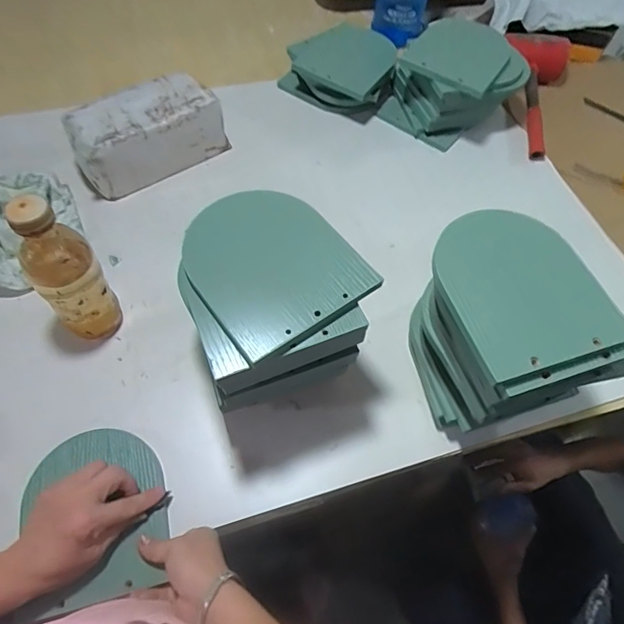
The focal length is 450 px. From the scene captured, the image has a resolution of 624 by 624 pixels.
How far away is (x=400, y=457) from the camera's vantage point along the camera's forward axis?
0.529 metres

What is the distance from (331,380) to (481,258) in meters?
0.228

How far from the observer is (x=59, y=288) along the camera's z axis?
48.8 centimetres

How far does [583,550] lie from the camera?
38.90 inches

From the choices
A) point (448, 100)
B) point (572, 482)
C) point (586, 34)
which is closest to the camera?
point (448, 100)

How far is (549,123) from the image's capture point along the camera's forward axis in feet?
3.132

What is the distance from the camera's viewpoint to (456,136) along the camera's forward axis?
2.661 feet

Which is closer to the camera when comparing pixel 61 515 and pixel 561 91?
pixel 61 515

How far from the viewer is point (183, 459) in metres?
0.527

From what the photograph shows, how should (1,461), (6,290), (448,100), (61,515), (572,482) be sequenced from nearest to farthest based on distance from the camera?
(61,515) < (1,461) < (6,290) < (448,100) < (572,482)

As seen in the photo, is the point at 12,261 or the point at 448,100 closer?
the point at 12,261

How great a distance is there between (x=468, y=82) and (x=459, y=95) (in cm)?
2.2

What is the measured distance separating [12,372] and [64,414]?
10.3 cm

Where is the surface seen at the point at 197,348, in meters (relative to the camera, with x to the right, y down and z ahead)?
(-0.148, 0.047, 0.581)

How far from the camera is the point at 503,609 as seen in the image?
0.840 metres

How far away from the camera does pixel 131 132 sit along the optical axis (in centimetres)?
65.7

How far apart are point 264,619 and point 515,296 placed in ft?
1.187

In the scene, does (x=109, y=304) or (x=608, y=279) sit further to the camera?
(x=608, y=279)

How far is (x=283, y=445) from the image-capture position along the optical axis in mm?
541

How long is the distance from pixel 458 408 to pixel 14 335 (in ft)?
1.877

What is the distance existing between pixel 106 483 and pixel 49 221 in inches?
10.41

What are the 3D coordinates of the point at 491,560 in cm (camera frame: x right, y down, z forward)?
(32.4, 45.0, 81.7)

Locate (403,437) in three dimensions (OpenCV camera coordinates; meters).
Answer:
(0.111, 0.152, 0.544)
